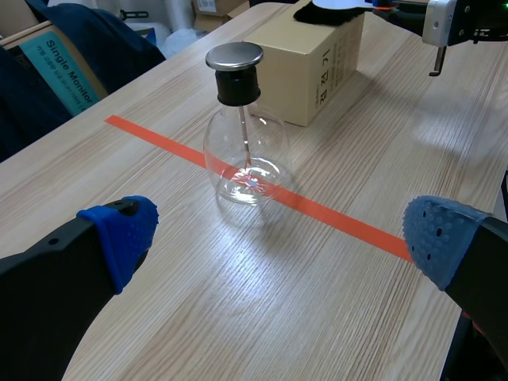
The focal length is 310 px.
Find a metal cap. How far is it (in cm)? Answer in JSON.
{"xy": [233, 55], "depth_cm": 25.6}
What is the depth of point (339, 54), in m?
0.425
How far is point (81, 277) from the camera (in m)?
0.078
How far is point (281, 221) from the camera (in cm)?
32.9
